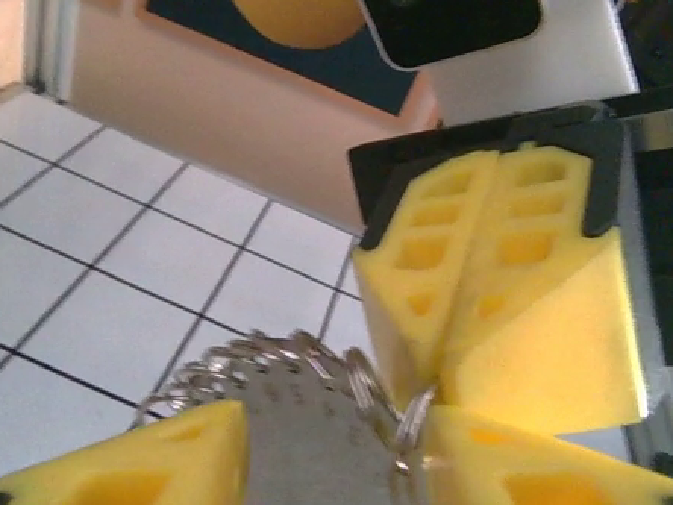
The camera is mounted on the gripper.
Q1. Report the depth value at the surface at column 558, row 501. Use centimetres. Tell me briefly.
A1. Somewhere near 7.3 cm.

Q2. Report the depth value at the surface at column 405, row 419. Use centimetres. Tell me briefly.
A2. Somewhere near 10.3 cm.

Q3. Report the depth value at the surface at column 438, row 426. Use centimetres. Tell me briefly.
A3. Somewhere near 8.8 cm.

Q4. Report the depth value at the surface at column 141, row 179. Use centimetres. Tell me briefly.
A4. Somewhere near 60.2 cm.

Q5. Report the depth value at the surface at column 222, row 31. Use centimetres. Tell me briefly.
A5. Somewhere near 64.3 cm.

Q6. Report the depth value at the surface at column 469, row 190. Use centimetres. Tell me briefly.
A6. Somewhere near 12.6 cm.

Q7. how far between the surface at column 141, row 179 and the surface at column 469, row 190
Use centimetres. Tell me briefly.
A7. 53.0 cm

